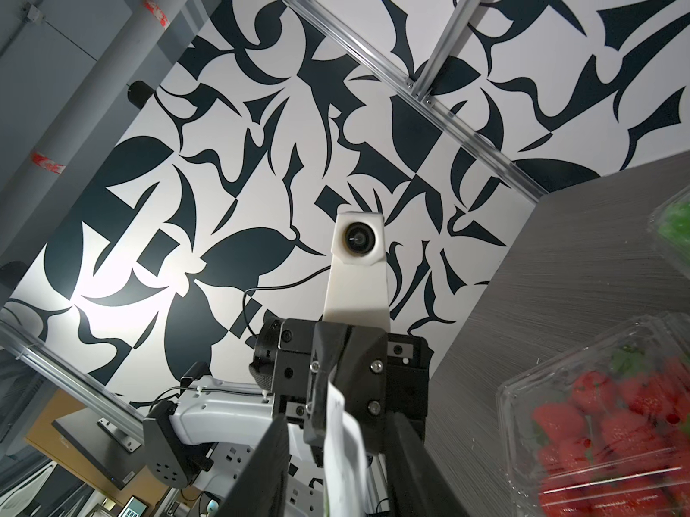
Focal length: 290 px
**Point (554, 216) and point (341, 386): which of them is farther from the lens? Answer in a sentence.**
In this photo, of point (554, 216) and point (341, 386), the more distant one is point (554, 216).

**Work out which of point (97, 427) and point (660, 496) is closer to the camera. Answer in a sentence.**
Of point (660, 496) and point (97, 427), the one nearer the lens is point (660, 496).

**Camera distance of point (436, 162)? [centimeters] Answer in a sentence.**
The estimated depth of point (436, 162) from the camera is 76.9 centimetres.

